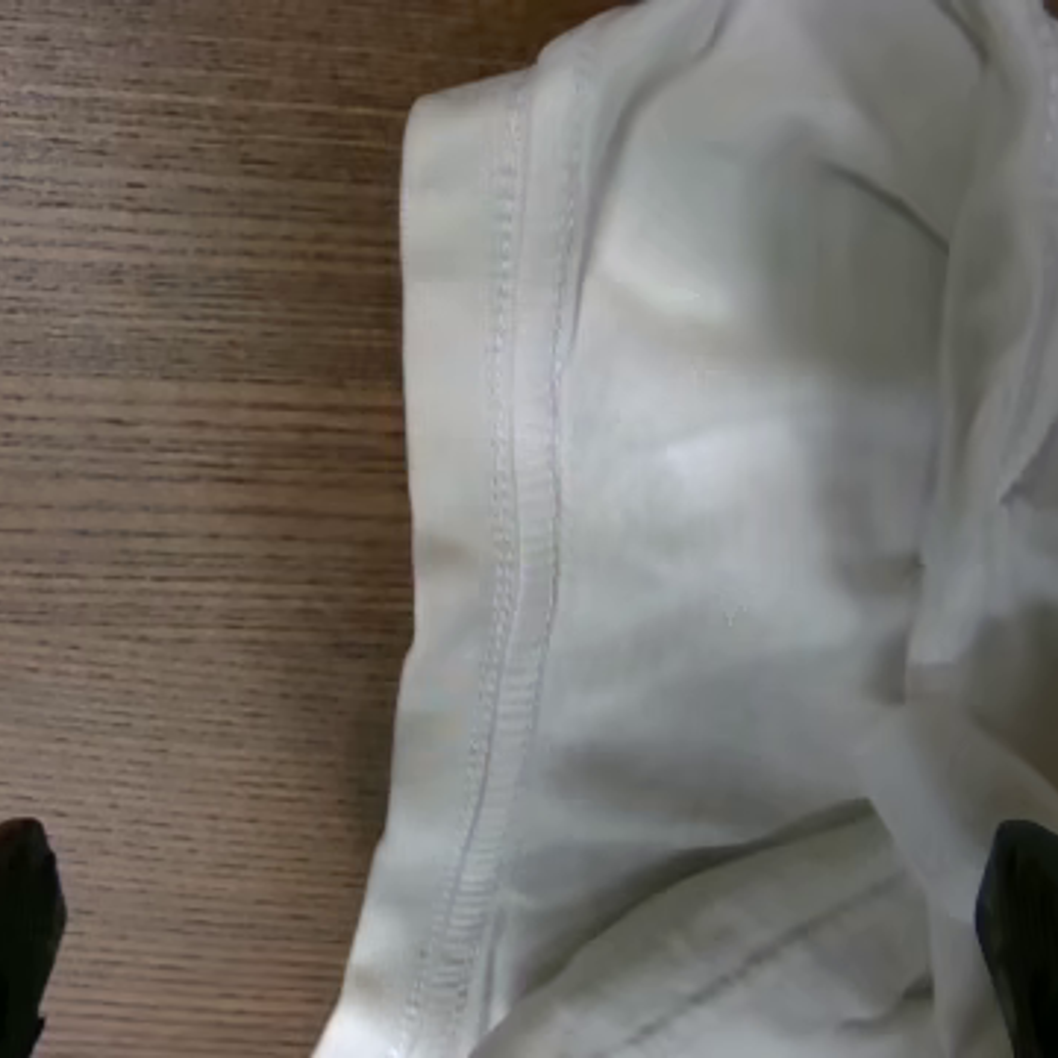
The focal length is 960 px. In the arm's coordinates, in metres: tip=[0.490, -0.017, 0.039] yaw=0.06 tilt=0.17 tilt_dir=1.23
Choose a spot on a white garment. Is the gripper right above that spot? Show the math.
White garment: pixel (941, 451)
Where the gripper would land: (500, 678)
Error right in the image ~ 0.058 m
Error up in the image ~ 0.035 m
Image right, in the arm's axes = (cos(yaw), sin(yaw)) = (cos(0.06), sin(0.06)) = (0.998, 0.060)
Image up, in the arm's axes = (-sin(yaw), cos(yaw)) = (-0.060, 0.998)
Move = error right * image right + error up * image up = 0.058 * (0.998, 0.060) + 0.035 * (-0.060, 0.998) = (0.056, 0.038) m
Target = tip + move = (0.490, -0.017) + (0.056, 0.038) = (0.546, 0.021) m
Distance to move = sqrt(0.056**2 + 0.038**2) = 0.068 m
Lined up (within 0.02 m)? 0.068 >= 0.02, so no
